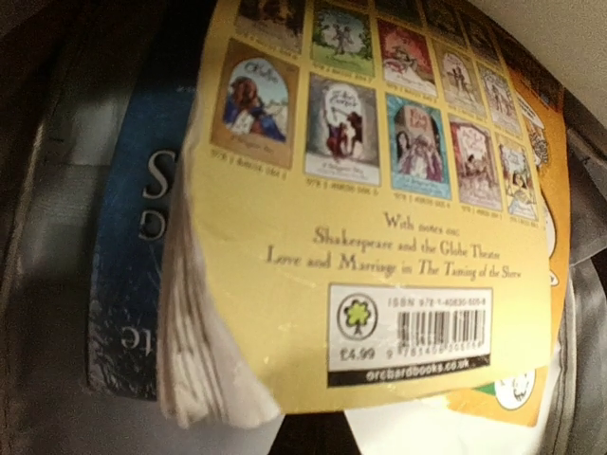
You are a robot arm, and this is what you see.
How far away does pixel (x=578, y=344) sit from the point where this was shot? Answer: 14.4 centimetres.
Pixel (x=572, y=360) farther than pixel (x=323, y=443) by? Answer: 7.8 centimetres.
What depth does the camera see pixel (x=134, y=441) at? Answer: 9.4 centimetres.
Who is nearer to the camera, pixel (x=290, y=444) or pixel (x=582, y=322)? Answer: Pixel (x=290, y=444).
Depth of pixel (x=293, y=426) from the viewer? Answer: 7.0 centimetres.
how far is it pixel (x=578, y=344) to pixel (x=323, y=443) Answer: 18.4 centimetres.
